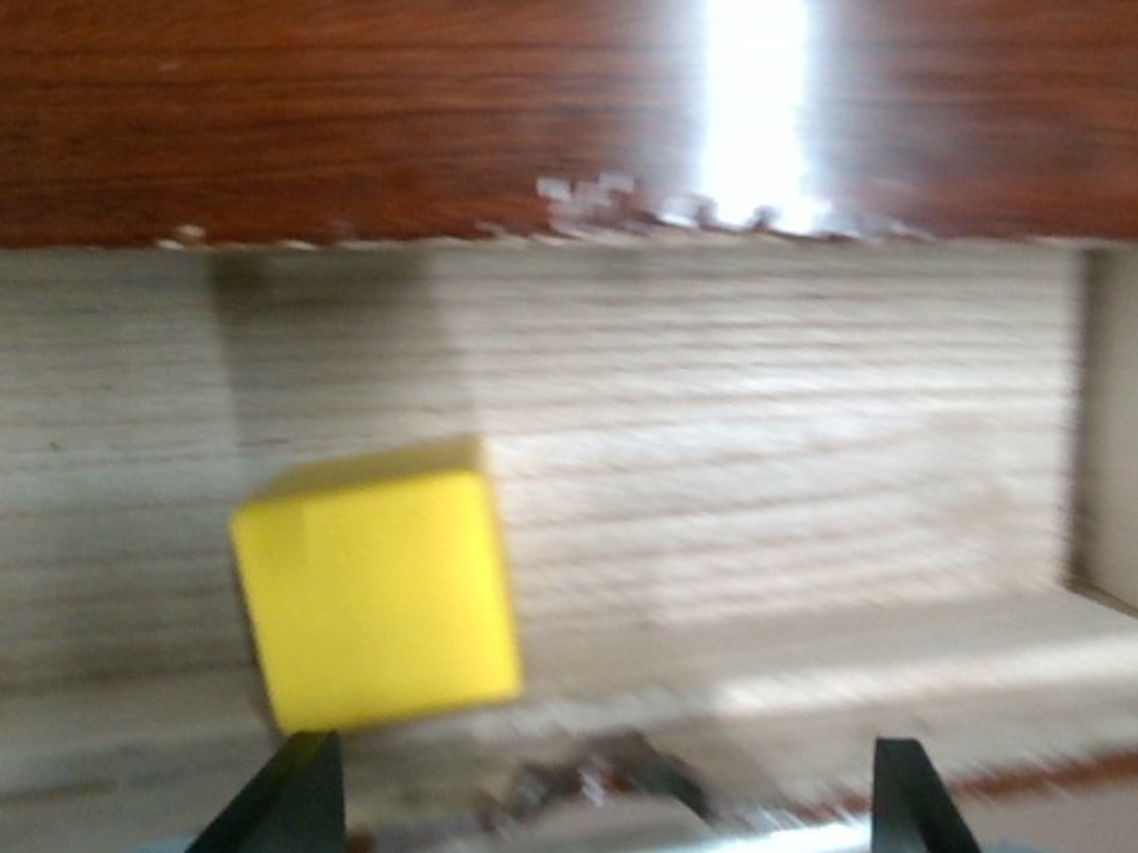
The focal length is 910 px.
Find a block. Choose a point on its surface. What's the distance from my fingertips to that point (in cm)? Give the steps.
Where the fingertips would meet: at (616, 760), depth ≈ 16.4 cm
Block: at (382, 590), depth ≈ 17.9 cm
Forward = object depth - fingertip depth = 17.9 - 16.4 = 1.5 cm
Right of the fingertips ≈ -4.7 cm
Down from the fingertips ≈ -2.8 cm
Total distance = √(forward² + right² + down²) = √(1.5² + (-4.7)² + (-2.8)²) = 5.7 cm
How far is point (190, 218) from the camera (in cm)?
13.1
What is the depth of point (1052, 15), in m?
0.152
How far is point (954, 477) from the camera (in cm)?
25.6
